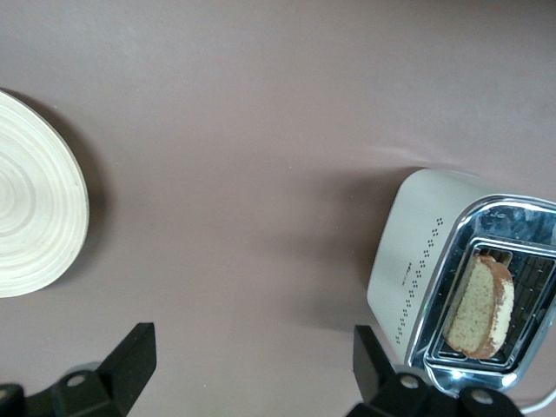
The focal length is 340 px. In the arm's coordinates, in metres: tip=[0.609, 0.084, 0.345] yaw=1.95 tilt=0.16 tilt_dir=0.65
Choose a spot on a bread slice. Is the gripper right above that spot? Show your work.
Bread slice: at (475, 330)
Spot straight below the gripper: (259, 187)
Gap right in the image: about 0.213 m
Gap up in the image: about -0.108 m
Image right, in the arm's axes = (cos(yaw), sin(yaw)) = (cos(1.95), sin(1.95)) = (-0.370, 0.929)
Image up, in the arm's axes = (-sin(yaw), cos(yaw)) = (-0.929, -0.370)
Move = gap right * image right + gap up * image up = 0.213 * (-0.370, 0.929) + (-0.108) * (-0.929, -0.370) = (0.022, 0.238) m
Goal = tip + move = (0.609, 0.084) + (0.022, 0.238) = (0.631, 0.322) m
Length of the move = sqrt(0.022^2 + 0.238^2) = 0.239 m
Lined up (within 0.02 m)? 0.239 >= 0.02, so no
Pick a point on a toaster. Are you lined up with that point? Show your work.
Toaster: at (448, 217)
Spot straight below the gripper: (259, 187)
Gap right in the image: about 0.202 m
Gap up in the image: about -0.005 m
Image right, in the arm's axes = (cos(yaw), sin(yaw)) = (cos(1.95), sin(1.95)) = (-0.370, 0.929)
Image up, in the arm's axes = (-sin(yaw), cos(yaw)) = (-0.929, -0.370)
Move = gap right * image right + gap up * image up = 0.202 * (-0.370, 0.929) + (-0.005) * (-0.929, -0.370) = (-0.070, 0.190) m
Goal = tip + move = (0.609, 0.084) + (-0.070, 0.190) = (0.539, 0.274) m
Length of the move = sqrt((-0.070)^2 + 0.190^2) = 0.202 m
Lined up (within 0.02 m)? 0.202 >= 0.02, so no
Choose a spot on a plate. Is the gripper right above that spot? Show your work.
Plate: at (43, 190)
Spot straight below the gripper: (259, 187)
Gap right in the image: about -0.300 m
Gap up in the image: about 0.007 m
Image right, in the arm's axes = (cos(yaw), sin(yaw)) = (cos(1.95), sin(1.95)) = (-0.370, 0.929)
Image up, in the arm's axes = (-sin(yaw), cos(yaw)) = (-0.929, -0.370)
Move = gap right * image right + gap up * image up = -0.300 * (-0.370, 0.929) + 0.007 * (-0.929, -0.370) = (0.104, -0.281) m
Goal = tip + move = (0.609, 0.084) + (0.104, -0.281) = (0.713, -0.197) m
Length of the move = sqrt(0.104^2 + (-0.281)^2) = 0.300 m
Lined up (within 0.02 m)? 0.300 >= 0.02, so no
